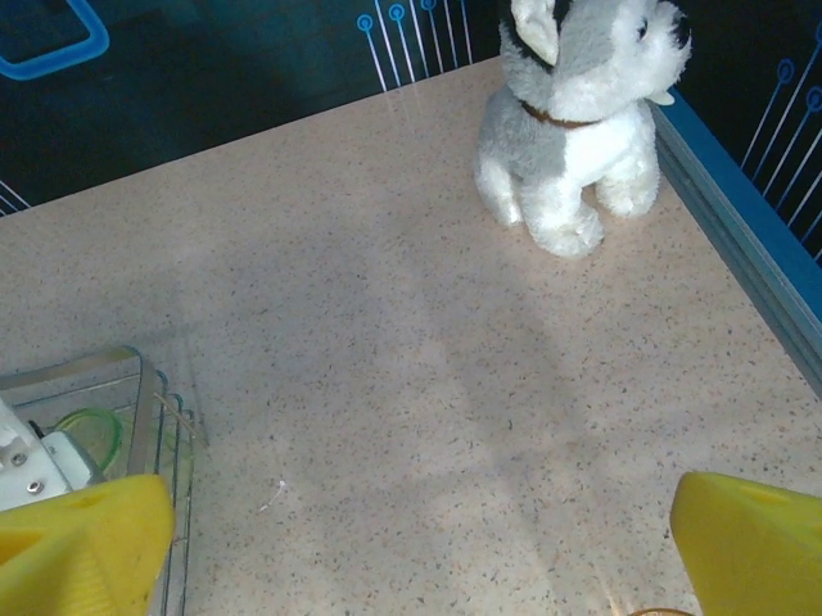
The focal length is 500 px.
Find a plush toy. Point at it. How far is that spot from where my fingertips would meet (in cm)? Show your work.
Where the fingertips would meet: pixel (420, 499), depth: about 9.3 cm
Plush toy: pixel (579, 116), depth: about 33.4 cm
Forward = object depth - fingertip depth = 33.4 - 9.3 = 24.1 cm
Right of the fingertips: about 11.0 cm
Down from the fingertips: about -16.6 cm
Total distance = sqrt(forward^2 + right^2 + down^2) = sqrt(24.1^2 + 11.0^2 + (-16.6)^2) = 31.3 cm
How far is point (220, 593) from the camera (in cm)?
35.4
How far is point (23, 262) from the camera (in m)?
0.607
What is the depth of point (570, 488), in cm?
34.0
